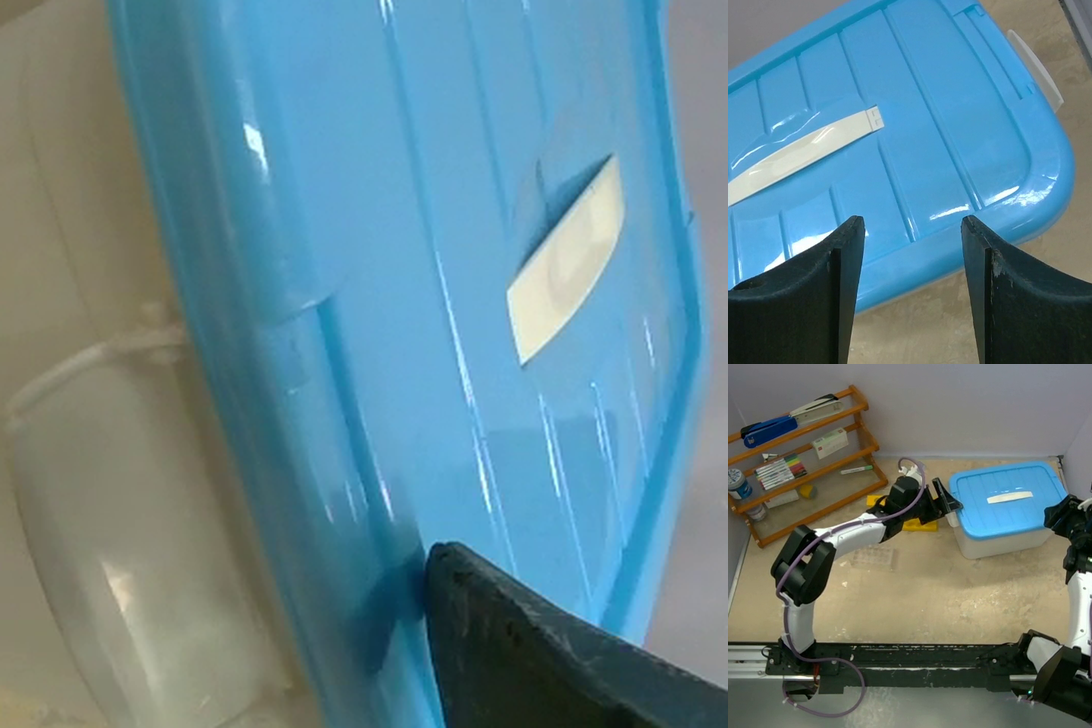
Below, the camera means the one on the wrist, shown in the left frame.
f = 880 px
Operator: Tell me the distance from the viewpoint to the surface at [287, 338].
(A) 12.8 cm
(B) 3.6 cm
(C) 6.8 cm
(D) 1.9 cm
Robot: A
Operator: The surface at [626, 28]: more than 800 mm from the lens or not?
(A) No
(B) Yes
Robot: A
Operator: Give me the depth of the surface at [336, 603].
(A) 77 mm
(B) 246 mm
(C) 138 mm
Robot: C
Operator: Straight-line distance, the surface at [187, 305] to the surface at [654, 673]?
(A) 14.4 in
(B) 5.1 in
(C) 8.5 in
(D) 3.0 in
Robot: D
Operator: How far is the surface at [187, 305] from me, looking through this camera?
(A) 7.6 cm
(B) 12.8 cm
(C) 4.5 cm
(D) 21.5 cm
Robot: B
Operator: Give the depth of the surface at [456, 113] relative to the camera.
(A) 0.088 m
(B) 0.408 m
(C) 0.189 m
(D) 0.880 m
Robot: C
